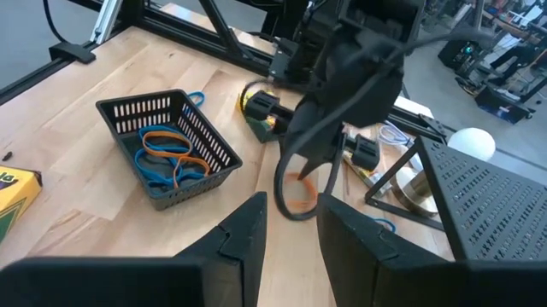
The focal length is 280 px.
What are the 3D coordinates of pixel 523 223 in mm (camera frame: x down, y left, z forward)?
(72, -264, 288)

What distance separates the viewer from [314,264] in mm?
333

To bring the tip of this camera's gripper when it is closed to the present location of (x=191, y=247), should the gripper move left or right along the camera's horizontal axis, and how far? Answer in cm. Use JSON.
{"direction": "left", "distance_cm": 2.9}

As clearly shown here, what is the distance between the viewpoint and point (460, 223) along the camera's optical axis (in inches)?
10.01

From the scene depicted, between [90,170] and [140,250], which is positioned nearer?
[140,250]

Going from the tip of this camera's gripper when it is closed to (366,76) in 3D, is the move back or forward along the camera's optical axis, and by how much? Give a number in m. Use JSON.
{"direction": "forward", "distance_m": 0.120}

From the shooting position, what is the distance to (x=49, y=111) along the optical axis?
1.176 feet

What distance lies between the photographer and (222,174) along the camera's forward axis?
0.33m

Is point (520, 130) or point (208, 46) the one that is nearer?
point (208, 46)

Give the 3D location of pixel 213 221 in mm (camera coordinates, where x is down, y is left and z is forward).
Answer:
(79, 69, 330)

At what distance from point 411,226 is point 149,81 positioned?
488 millimetres

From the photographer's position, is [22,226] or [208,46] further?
[208,46]

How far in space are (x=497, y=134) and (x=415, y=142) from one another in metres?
3.64

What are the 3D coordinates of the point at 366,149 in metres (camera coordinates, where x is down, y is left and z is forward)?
(-0.006, -0.116, 0.338)

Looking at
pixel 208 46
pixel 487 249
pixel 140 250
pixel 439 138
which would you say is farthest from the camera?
pixel 439 138

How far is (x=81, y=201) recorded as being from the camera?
11.55 inches

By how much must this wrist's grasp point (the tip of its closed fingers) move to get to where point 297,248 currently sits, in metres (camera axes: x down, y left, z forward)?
(0.097, -0.021, 0.232)

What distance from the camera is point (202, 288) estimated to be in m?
0.03

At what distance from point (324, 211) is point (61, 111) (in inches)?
16.10

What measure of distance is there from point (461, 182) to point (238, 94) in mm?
380

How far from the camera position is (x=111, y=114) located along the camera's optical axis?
341 mm

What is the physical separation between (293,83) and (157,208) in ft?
1.28

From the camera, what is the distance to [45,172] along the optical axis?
0.30m

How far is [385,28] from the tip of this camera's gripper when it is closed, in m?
0.23

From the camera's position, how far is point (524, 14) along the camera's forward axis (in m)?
3.42

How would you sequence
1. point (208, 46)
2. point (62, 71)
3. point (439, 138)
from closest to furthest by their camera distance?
1. point (62, 71)
2. point (208, 46)
3. point (439, 138)

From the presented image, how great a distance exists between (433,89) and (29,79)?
3909 mm
